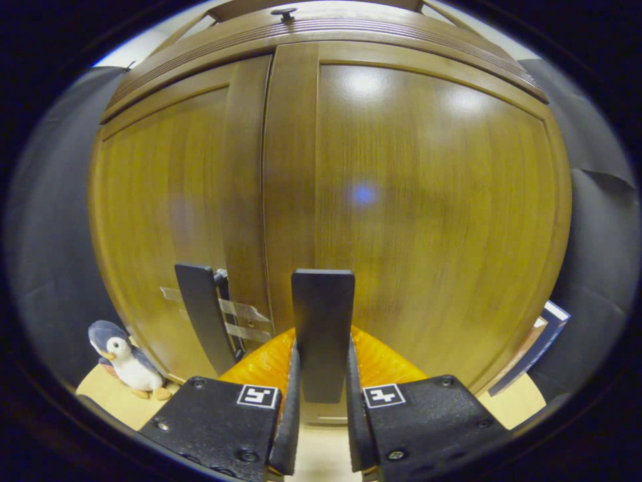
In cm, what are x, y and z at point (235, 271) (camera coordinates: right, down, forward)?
(-6.4, 2.5, 14.9)

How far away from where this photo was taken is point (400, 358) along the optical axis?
8.8cm

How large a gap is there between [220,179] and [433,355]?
0.811 ft

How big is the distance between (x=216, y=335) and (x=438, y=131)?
0.220 m

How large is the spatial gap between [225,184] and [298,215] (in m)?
0.057

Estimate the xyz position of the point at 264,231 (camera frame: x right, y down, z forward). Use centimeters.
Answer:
(-3.7, -0.7, 13.8)

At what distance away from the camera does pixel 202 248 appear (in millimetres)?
147

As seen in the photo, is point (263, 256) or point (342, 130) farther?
point (263, 256)

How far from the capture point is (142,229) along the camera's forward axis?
0.492 feet

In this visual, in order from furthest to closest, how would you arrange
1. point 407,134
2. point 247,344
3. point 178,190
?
point 247,344 > point 178,190 > point 407,134

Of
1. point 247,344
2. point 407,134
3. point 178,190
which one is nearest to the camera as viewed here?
point 407,134

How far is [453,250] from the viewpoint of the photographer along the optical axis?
127 millimetres

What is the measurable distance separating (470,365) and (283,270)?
0.234 meters

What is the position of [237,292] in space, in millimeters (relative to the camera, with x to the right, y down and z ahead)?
(-66, 45, 154)

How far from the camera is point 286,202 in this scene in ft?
0.431

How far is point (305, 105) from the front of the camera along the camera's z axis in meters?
0.112

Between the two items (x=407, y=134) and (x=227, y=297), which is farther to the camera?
(x=227, y=297)

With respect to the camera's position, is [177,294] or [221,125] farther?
[177,294]

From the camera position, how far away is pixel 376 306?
145 millimetres

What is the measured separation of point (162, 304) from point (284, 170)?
0.200 m

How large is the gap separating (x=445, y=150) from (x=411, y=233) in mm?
68

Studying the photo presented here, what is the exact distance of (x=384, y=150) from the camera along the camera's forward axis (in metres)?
0.115

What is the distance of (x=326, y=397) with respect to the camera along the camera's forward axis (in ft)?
0.374
